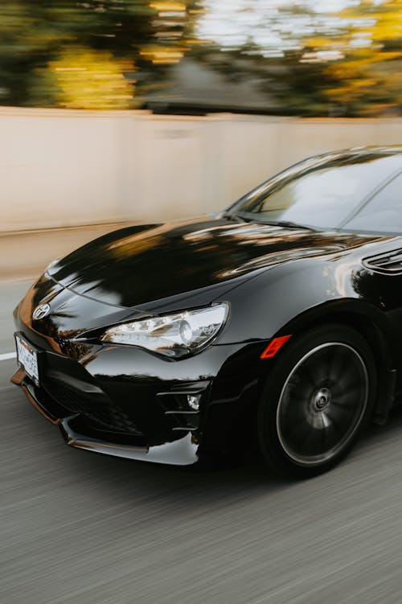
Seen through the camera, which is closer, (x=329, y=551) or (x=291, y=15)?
(x=329, y=551)

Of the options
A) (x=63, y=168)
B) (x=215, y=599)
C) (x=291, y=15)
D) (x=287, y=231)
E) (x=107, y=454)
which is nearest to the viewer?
(x=215, y=599)

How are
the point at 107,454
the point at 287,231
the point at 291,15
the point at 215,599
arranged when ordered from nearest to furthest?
the point at 215,599, the point at 107,454, the point at 287,231, the point at 291,15

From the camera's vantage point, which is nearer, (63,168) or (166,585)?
(166,585)

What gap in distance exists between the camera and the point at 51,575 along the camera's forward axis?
91.8 inches

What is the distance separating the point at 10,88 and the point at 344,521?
9.66 meters

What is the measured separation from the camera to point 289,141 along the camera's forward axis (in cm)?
1174

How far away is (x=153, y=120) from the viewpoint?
10.1 metres

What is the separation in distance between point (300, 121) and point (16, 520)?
10239mm

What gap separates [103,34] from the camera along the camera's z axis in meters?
11.0

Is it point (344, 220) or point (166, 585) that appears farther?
point (344, 220)

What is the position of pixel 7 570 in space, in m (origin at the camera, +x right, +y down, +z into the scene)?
(-0.66, 0.92, 2.36)

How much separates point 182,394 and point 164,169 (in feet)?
26.9

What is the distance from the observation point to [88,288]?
10.3 ft

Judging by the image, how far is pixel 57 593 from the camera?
224cm

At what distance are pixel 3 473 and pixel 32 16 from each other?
8780 mm

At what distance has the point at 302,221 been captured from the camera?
3635mm

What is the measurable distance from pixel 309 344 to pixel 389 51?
1298cm

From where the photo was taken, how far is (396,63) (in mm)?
14195

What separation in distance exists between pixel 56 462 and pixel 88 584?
877 mm

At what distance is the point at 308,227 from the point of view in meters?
3.53

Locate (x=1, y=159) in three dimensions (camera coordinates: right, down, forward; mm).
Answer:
(-2538, -1808, 8766)

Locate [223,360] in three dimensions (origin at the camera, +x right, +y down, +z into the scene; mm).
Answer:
(86, 221, 2598)
